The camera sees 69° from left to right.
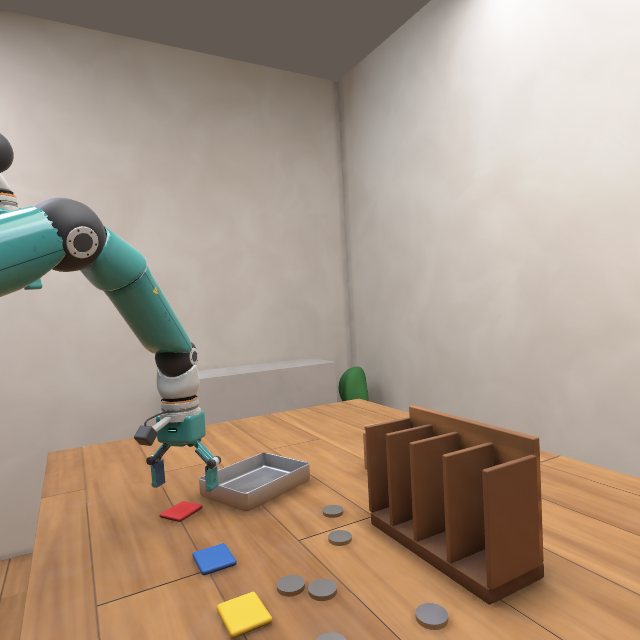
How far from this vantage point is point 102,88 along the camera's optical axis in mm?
2377

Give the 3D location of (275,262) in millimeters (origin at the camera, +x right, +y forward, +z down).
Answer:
(-275, 2846, -355)

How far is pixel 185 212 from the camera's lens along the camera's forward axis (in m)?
2.583

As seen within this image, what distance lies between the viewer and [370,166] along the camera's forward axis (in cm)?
278.8

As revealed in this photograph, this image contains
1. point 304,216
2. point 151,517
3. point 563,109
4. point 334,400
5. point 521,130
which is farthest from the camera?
point 304,216

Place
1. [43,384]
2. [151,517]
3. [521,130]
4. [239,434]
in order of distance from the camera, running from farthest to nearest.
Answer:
[43,384] > [521,130] > [239,434] > [151,517]

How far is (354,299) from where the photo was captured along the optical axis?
3.037 meters

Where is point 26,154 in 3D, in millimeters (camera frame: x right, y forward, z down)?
(-1416, 2221, -798)

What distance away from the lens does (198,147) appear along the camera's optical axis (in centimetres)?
261.5

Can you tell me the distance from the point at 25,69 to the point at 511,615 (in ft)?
9.233

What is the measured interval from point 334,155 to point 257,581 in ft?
9.287

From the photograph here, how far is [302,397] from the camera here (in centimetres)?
255.1

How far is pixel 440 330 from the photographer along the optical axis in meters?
2.350

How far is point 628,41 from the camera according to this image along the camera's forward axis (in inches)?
59.16

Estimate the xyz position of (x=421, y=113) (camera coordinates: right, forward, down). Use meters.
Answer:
(0.523, 2.371, -1.064)

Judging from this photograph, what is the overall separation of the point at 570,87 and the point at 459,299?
95.6 centimetres

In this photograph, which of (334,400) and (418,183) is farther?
(334,400)

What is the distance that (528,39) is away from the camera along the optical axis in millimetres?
1816

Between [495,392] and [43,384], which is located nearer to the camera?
[495,392]

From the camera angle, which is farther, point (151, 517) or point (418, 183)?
point (418, 183)

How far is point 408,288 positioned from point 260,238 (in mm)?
943

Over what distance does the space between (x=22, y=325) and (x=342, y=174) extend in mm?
2055

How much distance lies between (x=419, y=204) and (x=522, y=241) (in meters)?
0.678
